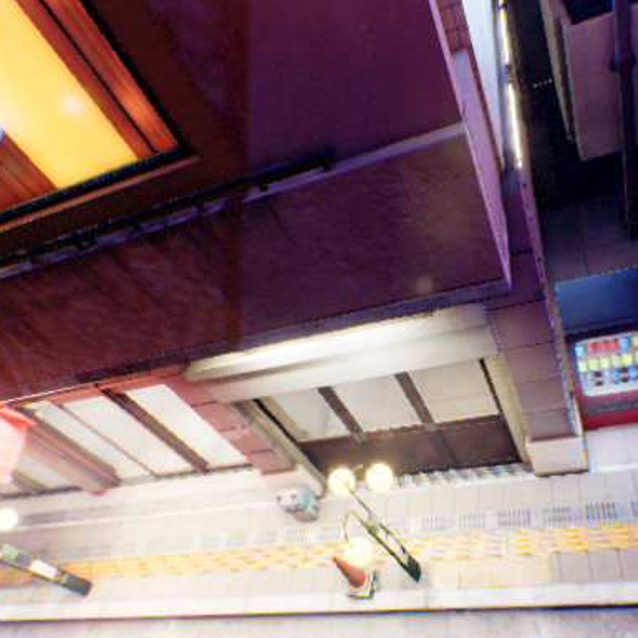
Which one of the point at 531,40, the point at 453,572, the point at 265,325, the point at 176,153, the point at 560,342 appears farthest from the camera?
the point at 531,40

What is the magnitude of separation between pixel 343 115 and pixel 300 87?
26 cm

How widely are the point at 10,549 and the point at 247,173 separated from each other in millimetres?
6957

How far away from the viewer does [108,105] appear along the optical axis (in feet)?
17.0

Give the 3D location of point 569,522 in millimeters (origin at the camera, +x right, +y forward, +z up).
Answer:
(3187, 6133, -2604)

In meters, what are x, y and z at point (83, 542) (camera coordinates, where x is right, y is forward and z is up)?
(-4.19, 10.10, -4.13)

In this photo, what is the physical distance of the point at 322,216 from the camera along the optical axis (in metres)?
3.43

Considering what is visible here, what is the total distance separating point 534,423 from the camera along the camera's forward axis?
6.01 m

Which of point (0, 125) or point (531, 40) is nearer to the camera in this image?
point (0, 125)

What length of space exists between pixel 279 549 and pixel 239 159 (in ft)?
18.9

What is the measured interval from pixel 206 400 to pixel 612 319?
494 cm

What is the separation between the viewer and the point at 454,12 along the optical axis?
3.54 meters

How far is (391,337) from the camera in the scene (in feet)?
17.3

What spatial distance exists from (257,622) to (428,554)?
274cm

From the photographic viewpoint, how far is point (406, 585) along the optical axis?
260 inches

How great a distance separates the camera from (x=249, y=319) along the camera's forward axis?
4.24 metres

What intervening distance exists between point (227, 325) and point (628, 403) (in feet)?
17.2

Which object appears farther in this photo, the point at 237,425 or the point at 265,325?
the point at 237,425

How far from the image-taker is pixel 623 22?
22.6ft

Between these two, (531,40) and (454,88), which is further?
(531,40)

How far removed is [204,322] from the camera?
14.3ft

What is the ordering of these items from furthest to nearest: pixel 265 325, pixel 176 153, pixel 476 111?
pixel 176 153
pixel 265 325
pixel 476 111

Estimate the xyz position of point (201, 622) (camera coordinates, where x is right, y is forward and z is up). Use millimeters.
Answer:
(-1731, 7953, -4592)
